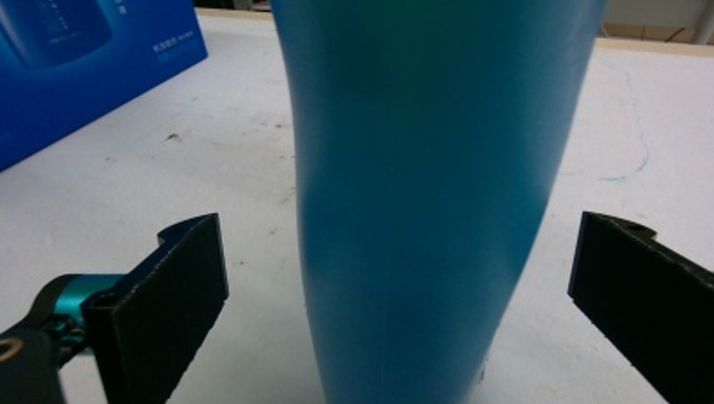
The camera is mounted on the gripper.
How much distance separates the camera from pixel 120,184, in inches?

Depth: 9.0 inches.

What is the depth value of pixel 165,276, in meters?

Around 0.071 meters.

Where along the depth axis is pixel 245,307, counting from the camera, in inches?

Depth: 6.3 inches.

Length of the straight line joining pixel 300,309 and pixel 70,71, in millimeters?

About 254 millimeters apart.

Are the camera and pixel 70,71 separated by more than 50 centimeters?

no

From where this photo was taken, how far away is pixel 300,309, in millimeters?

157 millimeters.

